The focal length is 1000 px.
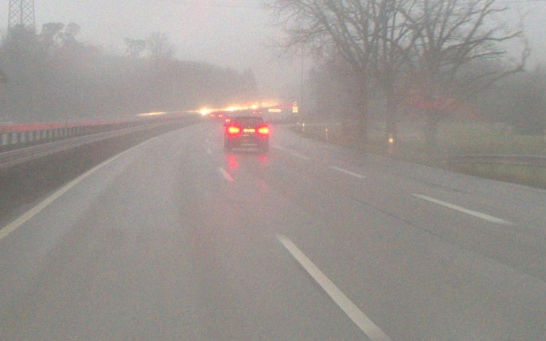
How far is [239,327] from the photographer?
7.50 metres

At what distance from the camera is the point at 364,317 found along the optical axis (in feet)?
26.5

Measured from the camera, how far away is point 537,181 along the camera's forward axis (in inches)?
1092

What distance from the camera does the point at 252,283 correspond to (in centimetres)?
961

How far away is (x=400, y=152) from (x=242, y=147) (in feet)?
29.5

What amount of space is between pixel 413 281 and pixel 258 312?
8.57 ft

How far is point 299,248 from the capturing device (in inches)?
468

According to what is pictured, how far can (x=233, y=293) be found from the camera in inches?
349

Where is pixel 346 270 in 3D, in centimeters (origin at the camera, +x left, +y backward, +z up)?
(-76, -1060, -99)

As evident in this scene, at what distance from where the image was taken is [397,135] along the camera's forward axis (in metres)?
48.3

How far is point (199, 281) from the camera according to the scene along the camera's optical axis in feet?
31.1

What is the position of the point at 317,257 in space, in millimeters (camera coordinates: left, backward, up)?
(-484, -11308, -924)

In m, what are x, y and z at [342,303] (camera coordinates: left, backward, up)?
(-0.58, -8.54, -1.06)

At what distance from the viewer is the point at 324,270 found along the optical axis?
10.5 meters
